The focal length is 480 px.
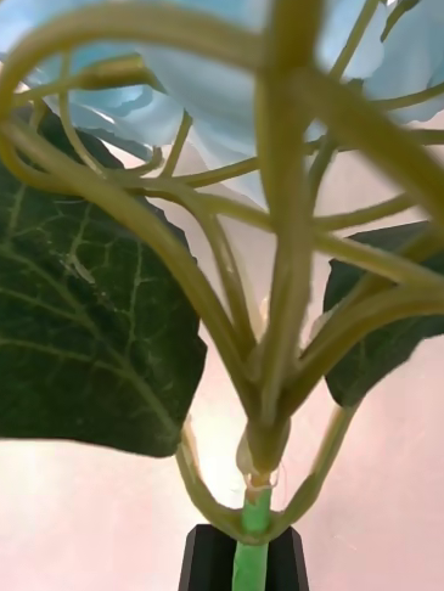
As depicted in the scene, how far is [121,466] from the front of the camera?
0.548ft

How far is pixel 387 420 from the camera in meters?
0.16

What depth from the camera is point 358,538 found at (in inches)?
6.45

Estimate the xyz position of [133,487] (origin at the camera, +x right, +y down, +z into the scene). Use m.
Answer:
(-0.031, 0.067, 0.167)

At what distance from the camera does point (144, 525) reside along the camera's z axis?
169mm

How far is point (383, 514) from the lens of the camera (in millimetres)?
162

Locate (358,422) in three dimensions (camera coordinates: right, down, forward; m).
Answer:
(0.046, 0.043, 0.159)

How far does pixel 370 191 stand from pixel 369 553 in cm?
12.6

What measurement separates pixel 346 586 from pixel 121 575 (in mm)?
81

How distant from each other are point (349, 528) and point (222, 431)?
57 mm

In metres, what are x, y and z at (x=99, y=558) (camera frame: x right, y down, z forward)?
(-0.044, 0.095, 0.172)

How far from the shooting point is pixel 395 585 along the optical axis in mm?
165

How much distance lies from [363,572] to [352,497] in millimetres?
29

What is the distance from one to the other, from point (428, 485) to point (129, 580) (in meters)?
0.11

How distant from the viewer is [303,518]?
6.48 inches

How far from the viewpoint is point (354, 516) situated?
163mm

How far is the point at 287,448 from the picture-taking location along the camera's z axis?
162 millimetres
